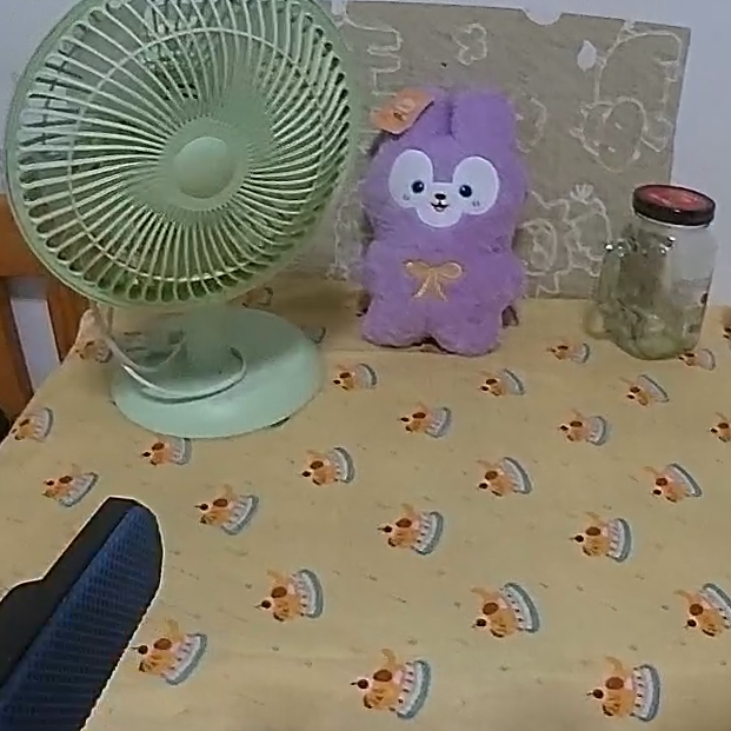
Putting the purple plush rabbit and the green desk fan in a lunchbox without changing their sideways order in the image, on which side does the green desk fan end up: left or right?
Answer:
Left
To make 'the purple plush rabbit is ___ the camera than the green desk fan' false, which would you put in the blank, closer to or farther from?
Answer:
Closer to
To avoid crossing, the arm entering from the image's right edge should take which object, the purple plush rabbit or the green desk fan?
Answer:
The purple plush rabbit
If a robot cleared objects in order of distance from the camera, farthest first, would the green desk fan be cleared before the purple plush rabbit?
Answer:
No
